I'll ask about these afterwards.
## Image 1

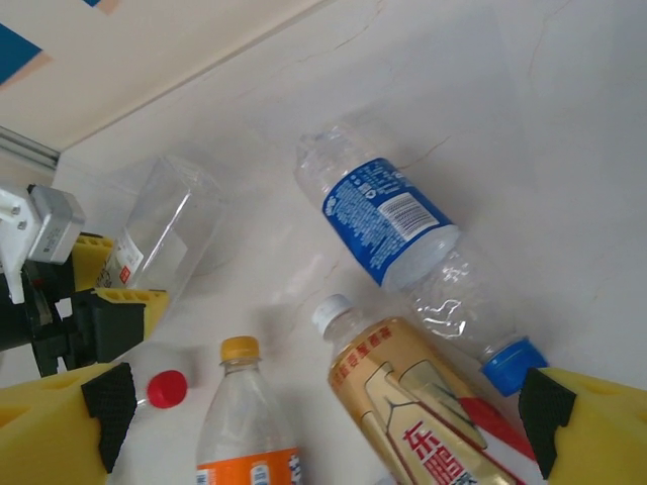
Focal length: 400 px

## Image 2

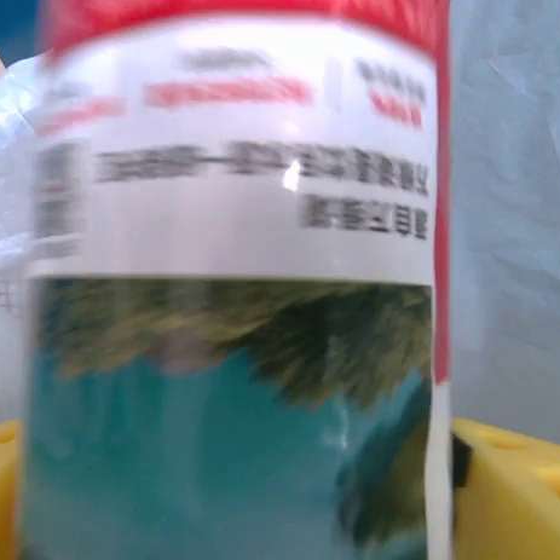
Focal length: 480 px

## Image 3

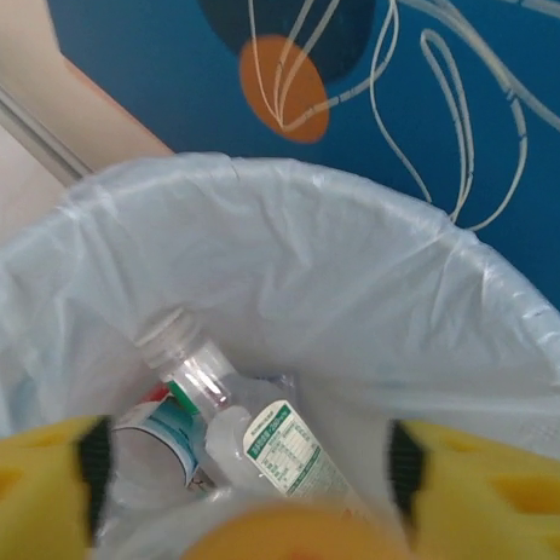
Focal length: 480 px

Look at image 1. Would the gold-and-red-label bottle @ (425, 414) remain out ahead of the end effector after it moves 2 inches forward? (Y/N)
Y
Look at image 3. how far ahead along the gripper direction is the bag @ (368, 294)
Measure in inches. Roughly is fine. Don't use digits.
Six inches
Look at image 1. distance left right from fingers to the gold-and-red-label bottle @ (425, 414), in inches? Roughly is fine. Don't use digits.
Right two inches
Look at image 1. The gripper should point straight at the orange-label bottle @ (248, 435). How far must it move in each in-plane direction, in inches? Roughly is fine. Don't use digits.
Left two inches; down six inches
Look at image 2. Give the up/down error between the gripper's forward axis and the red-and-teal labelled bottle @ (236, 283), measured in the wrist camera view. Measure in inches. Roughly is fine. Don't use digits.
Up two inches
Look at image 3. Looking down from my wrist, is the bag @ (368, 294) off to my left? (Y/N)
N
